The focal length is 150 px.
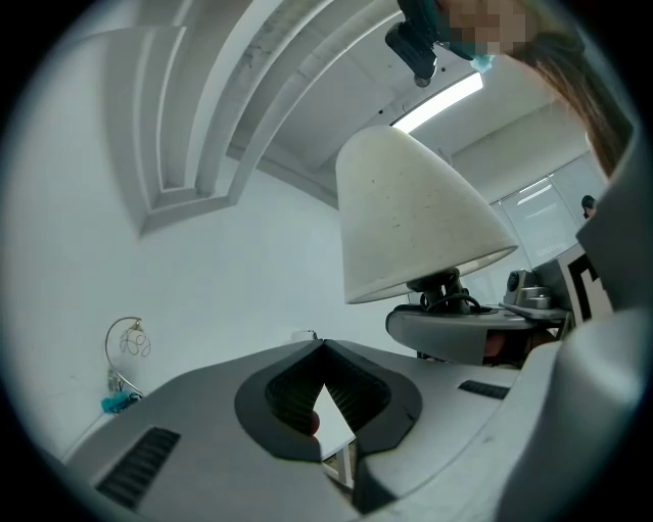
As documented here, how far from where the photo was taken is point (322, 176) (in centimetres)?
224.8

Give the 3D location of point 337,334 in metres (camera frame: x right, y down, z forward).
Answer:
(0.094, 0.621, 1.227)

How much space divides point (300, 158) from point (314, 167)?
23.3cm

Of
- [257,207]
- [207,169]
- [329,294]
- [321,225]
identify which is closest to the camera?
[207,169]

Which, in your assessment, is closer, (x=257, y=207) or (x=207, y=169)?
(x=207, y=169)

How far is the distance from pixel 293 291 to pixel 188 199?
0.979 metres

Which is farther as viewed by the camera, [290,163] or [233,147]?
[290,163]

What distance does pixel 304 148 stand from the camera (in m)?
1.874

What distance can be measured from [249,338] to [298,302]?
419mm

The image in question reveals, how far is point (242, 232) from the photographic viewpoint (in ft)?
3.267

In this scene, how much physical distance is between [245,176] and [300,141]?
1.444 meters

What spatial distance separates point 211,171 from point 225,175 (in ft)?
1.135

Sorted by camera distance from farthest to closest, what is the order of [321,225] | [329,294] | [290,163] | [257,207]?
[290,163] > [321,225] > [329,294] > [257,207]

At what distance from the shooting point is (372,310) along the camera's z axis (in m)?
1.691

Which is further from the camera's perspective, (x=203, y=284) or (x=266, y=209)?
(x=266, y=209)

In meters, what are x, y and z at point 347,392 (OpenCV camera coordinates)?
(0.013, 0.083, 0.079)

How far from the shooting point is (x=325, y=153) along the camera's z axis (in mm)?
1957

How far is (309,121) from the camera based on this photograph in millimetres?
1542

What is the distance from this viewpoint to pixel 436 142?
5.821 ft

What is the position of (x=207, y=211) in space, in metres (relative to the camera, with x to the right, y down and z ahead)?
(-0.792, -0.329, 0.864)

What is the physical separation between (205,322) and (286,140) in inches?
87.79

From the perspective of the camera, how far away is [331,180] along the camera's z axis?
238.4 centimetres

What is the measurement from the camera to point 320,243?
149.9 cm
